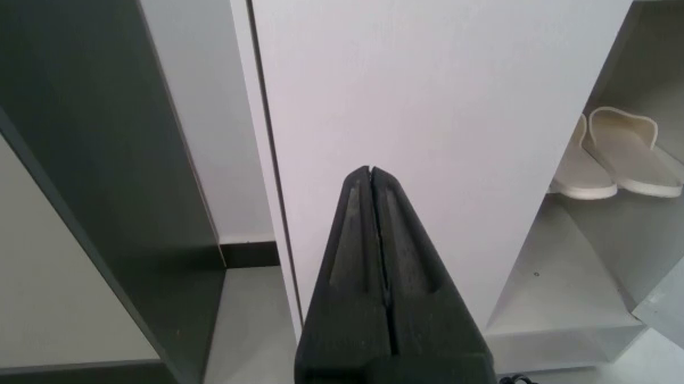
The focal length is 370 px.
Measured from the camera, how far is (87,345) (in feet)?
1.40

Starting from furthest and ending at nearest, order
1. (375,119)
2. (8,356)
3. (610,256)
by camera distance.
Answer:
(610,256) → (8,356) → (375,119)

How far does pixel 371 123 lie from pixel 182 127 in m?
0.37

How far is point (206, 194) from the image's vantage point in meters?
0.62

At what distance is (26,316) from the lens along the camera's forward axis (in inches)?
15.03

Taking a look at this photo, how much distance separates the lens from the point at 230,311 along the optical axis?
0.66 m

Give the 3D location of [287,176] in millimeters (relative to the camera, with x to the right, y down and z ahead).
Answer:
(-42, -11, 285)

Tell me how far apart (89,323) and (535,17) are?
48.8cm

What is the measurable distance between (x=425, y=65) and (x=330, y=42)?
2.44 inches

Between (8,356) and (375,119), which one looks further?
(8,356)

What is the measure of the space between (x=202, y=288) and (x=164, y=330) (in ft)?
0.46

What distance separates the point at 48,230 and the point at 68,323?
0.494 feet

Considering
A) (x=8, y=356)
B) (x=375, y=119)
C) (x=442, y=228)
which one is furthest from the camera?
(x=8, y=356)

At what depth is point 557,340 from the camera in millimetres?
543

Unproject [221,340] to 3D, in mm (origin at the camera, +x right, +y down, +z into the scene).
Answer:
(-204, 250, 625)

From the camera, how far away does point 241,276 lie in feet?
2.34

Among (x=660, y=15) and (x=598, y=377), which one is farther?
(x=598, y=377)

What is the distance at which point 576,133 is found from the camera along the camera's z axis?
1.467ft

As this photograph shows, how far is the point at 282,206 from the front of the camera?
0.997ft

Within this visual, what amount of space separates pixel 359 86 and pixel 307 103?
35 millimetres

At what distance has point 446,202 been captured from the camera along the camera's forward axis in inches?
12.63

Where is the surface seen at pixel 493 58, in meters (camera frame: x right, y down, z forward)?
(0.096, -0.085, 0.240)
